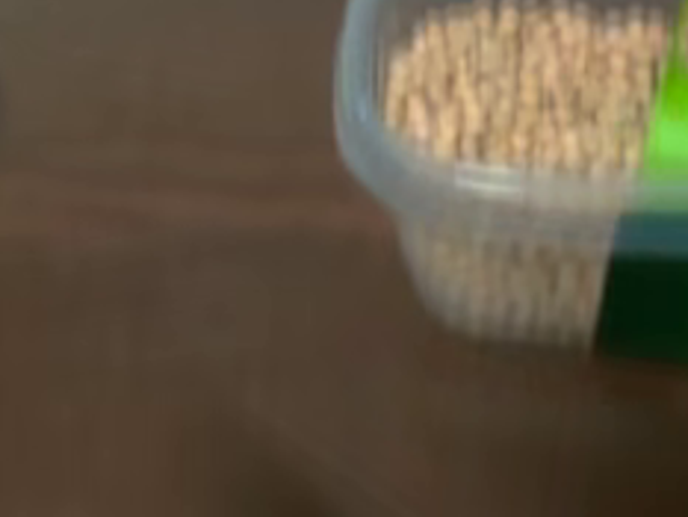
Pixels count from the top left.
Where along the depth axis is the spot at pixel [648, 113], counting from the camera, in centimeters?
I'd say 25.1 cm.
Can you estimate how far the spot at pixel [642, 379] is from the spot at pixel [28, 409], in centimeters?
They're about 16.2 cm apart.
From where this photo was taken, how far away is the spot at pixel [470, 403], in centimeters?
25.5 cm, roughly.
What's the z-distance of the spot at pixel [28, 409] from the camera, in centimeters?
Close to 26.0 cm.
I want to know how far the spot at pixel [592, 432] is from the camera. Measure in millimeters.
Roughly 247 mm.
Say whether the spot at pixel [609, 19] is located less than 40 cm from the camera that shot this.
Yes.
